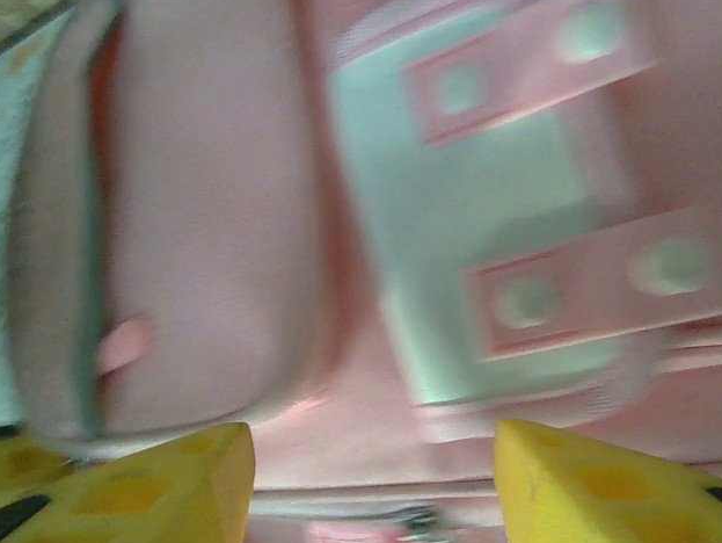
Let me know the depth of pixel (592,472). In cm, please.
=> 7.0 cm
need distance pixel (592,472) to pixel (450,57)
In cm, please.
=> 10.5 cm
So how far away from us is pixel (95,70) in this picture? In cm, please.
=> 21.5 cm
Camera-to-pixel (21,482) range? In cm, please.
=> 17.2 cm
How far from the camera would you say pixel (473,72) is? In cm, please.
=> 11.9 cm
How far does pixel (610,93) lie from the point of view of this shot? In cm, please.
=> 10.8 cm
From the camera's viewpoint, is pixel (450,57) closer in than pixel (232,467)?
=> no
